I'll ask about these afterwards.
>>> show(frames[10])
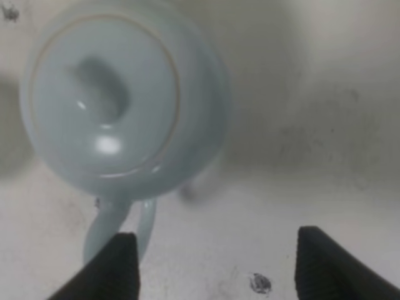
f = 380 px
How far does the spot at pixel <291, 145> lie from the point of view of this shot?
17.1cm
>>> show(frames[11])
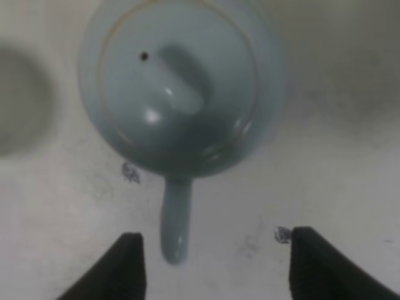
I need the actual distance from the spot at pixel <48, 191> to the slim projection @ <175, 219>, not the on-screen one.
6.8cm
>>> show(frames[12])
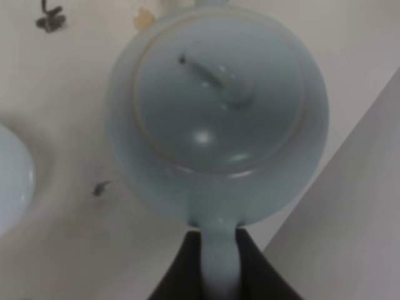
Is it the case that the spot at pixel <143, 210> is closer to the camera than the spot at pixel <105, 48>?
nope
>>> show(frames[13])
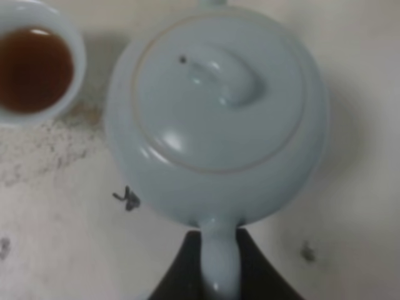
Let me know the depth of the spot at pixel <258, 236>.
20.1cm
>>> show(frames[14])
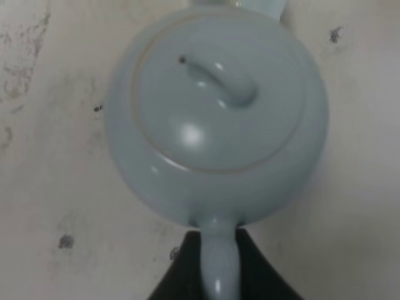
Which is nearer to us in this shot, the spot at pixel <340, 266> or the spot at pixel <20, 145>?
the spot at pixel <340, 266>
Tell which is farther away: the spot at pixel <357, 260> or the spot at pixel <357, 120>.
the spot at pixel <357, 120>
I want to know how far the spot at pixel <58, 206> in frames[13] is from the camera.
20.2cm
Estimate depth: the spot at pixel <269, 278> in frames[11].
20.6cm
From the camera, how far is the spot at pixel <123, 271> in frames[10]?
9.7cm
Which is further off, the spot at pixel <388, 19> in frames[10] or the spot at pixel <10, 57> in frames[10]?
the spot at pixel <10, 57> in frames[10]
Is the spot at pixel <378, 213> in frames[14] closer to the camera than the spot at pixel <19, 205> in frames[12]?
nope
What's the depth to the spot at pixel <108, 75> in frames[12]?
19.6cm
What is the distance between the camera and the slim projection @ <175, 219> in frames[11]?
20.0cm
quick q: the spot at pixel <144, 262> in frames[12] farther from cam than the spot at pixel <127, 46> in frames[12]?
yep
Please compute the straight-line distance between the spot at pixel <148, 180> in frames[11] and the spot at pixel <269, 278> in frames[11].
8.4cm
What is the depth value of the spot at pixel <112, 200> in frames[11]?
20.0cm
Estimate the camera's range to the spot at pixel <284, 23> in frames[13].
21.7cm
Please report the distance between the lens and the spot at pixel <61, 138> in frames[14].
23.9cm
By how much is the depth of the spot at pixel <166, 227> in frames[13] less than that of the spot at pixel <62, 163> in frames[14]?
3.9cm
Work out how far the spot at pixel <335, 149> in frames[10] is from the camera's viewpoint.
16.8cm
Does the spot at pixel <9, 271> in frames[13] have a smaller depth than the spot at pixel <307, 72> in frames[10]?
nope
